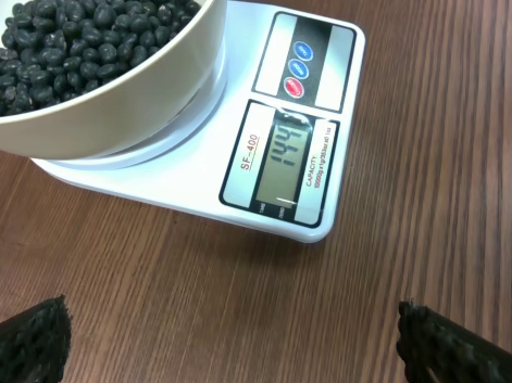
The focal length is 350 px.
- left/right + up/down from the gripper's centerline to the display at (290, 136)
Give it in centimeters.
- 2.8 cm right, 1.4 cm up
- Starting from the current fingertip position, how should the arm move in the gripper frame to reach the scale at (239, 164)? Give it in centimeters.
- 0.2 cm left, 0.1 cm up, 11.5 cm forward
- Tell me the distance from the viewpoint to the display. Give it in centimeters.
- 20.4 cm
